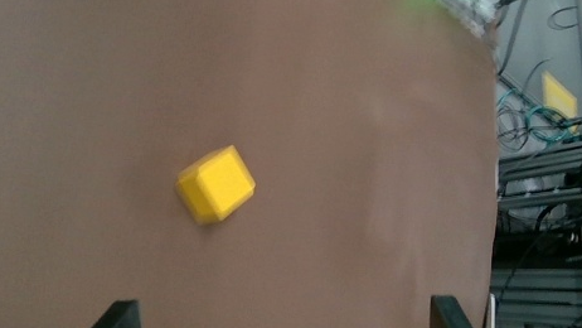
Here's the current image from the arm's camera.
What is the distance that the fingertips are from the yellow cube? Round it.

34 cm.

